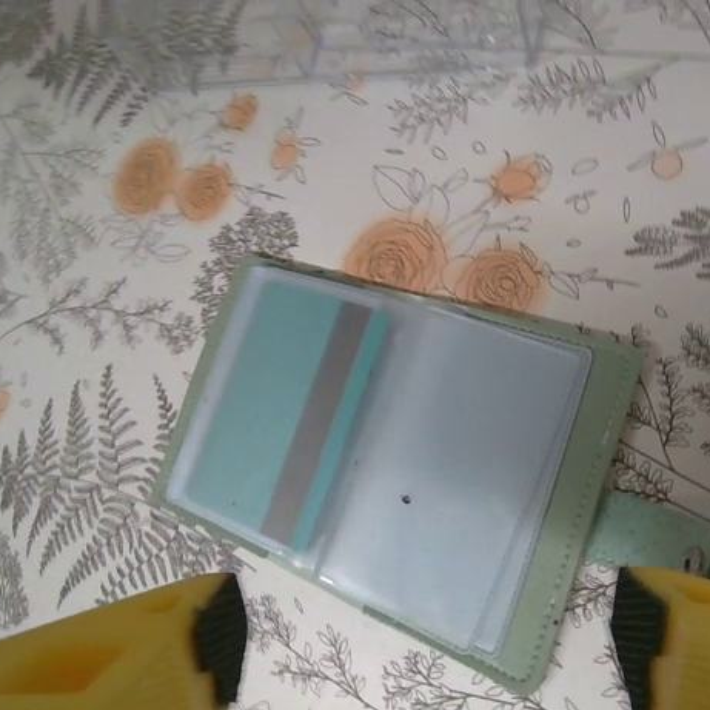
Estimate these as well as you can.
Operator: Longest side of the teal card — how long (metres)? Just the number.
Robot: 0.087
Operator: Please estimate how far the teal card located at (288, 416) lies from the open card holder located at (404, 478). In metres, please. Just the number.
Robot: 0.049
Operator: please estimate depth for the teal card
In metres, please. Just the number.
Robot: 0.212
